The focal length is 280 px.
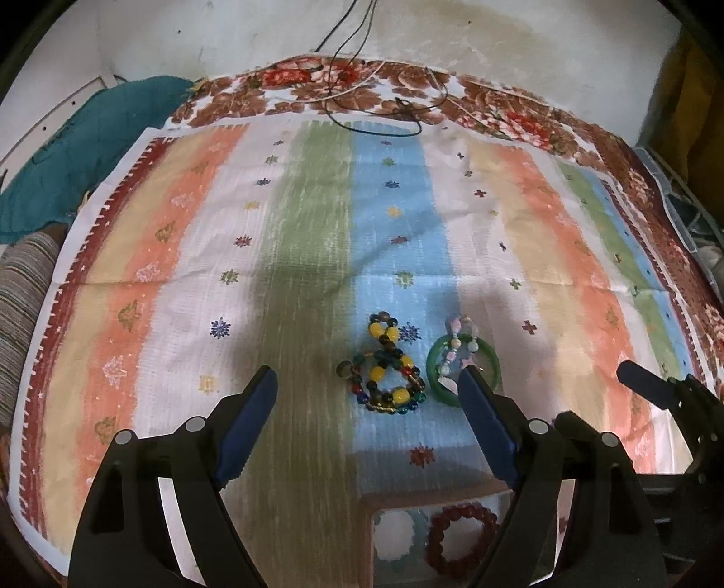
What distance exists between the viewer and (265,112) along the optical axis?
0.490 meters

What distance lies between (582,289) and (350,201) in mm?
354

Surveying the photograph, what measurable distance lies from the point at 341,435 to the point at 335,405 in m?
0.027

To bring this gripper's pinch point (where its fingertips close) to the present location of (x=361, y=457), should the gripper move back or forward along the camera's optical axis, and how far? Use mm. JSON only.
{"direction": "forward", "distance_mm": 69}

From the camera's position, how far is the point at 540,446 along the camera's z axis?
61 mm

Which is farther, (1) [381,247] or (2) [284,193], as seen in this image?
(2) [284,193]

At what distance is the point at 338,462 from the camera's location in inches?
7.65

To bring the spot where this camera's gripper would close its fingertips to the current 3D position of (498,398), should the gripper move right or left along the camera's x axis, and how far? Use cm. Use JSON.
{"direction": "right", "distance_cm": 4.7}

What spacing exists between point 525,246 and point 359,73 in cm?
64.8

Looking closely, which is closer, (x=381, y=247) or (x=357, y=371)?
(x=357, y=371)

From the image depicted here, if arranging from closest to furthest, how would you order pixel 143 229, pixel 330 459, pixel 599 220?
1. pixel 330 459
2. pixel 143 229
3. pixel 599 220

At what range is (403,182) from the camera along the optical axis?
385 millimetres

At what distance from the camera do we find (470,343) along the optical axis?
0.837ft

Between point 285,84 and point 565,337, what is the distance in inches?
31.92

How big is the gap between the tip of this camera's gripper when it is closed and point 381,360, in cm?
11.8

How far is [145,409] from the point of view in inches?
7.33

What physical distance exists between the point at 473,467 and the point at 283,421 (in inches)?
6.69

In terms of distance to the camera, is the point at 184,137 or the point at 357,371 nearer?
the point at 357,371

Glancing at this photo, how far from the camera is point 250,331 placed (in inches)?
9.70

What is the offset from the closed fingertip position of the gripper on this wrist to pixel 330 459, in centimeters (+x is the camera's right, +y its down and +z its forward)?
(-2.9, 9.4, 6.4)

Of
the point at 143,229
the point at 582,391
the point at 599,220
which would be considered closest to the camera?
the point at 582,391

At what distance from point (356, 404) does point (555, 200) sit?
1.686ft

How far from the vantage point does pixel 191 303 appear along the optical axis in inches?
9.91

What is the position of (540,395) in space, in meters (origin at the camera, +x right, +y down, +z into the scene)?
(0.177, 0.099, 0.232)

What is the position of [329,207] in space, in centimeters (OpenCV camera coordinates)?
(-4.9, -11.6, 34.2)

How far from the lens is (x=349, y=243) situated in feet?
1.035

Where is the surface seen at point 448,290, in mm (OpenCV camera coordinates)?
(87, -9, 291)
